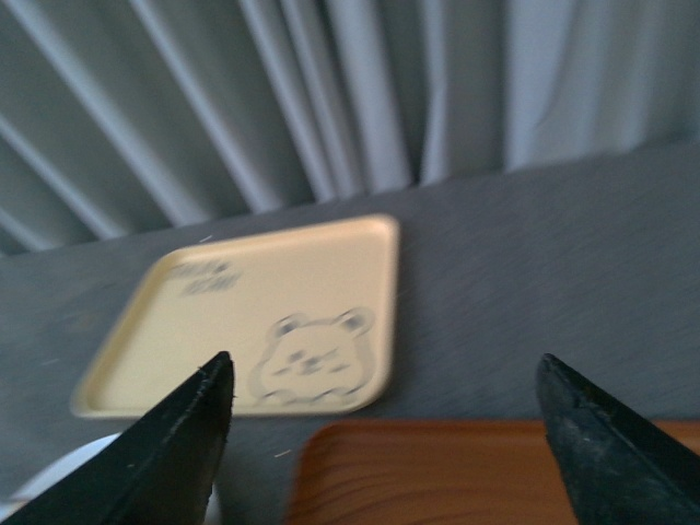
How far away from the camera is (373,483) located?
11.29 inches

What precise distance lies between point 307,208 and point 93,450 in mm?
339

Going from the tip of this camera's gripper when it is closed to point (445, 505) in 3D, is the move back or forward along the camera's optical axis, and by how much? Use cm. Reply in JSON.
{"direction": "forward", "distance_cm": 16.3}

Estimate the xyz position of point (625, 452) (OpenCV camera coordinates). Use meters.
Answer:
(0.045, 0.031, 0.071)

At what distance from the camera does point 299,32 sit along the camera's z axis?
0.394 meters

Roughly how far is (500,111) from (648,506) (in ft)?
1.471

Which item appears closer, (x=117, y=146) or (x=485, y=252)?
(x=485, y=252)

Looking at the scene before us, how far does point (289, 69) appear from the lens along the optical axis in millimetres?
430

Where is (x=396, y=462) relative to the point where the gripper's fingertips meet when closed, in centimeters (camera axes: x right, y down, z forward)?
(2.3, 10.8, 19.2)

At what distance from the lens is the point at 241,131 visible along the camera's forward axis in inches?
19.78

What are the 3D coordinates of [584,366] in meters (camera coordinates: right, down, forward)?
(0.163, 0.069, 0.300)

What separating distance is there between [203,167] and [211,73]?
0.491 feet

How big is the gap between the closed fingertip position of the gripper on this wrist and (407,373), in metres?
0.249

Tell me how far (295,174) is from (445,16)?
253mm

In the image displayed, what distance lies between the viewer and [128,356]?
1.514 ft

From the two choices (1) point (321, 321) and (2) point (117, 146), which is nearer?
(1) point (321, 321)

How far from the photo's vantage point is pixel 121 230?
2.145 ft

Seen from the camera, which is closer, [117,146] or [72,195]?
[117,146]

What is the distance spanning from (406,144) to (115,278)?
421 millimetres

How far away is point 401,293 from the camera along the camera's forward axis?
400 millimetres

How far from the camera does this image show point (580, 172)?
17.46 inches

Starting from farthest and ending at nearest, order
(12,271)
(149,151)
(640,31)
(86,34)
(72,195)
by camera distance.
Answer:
(12,271), (72,195), (149,151), (86,34), (640,31)

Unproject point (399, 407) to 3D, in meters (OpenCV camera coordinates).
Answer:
(0.036, 0.103, 0.322)

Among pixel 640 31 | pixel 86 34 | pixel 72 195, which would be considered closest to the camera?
pixel 640 31

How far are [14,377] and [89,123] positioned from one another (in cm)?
31.8

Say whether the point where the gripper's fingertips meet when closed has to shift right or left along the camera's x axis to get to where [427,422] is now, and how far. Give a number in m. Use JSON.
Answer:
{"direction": "right", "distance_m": 0.045}

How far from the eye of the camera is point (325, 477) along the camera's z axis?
0.300 metres
